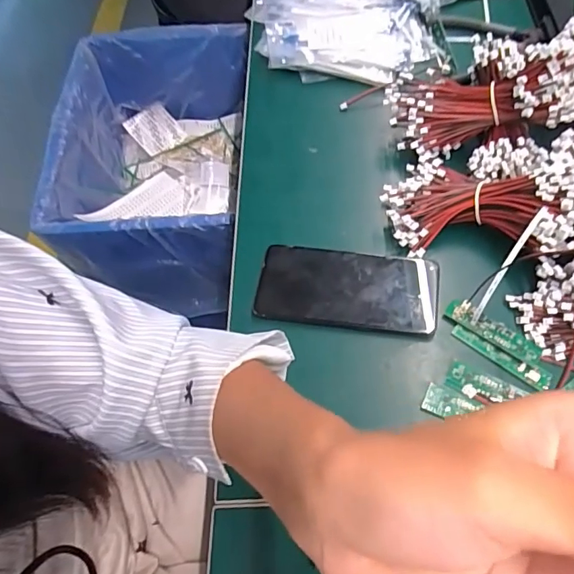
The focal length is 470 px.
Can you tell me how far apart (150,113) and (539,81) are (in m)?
0.721

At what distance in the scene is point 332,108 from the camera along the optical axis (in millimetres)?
502

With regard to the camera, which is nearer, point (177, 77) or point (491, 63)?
point (491, 63)

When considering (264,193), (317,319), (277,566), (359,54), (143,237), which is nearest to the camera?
(277,566)

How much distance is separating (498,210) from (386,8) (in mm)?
307

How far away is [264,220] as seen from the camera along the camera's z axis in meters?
0.452

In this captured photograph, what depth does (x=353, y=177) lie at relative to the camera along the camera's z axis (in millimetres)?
476

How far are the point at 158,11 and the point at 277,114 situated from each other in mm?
696

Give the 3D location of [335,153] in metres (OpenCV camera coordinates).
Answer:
(0.054, -0.139, 0.486)

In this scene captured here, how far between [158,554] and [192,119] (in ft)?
2.456

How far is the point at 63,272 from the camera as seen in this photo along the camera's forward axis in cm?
27.3

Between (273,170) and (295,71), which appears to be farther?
(295,71)

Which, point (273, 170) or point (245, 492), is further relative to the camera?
point (273, 170)

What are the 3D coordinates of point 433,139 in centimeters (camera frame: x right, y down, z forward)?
(14.2, -14.1, 43.4)

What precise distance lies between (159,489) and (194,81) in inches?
26.93

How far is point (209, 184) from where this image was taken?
83.5 centimetres

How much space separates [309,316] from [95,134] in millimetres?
593

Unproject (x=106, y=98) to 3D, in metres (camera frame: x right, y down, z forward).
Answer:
(-0.295, -0.319, 0.841)

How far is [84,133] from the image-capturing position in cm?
78.0

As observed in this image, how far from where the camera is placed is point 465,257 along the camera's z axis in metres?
0.420

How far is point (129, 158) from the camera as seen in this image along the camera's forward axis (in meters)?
0.913

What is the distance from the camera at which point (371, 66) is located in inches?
19.95

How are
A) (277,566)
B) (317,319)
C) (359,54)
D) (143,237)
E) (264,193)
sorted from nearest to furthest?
(277,566) → (317,319) → (264,193) → (359,54) → (143,237)
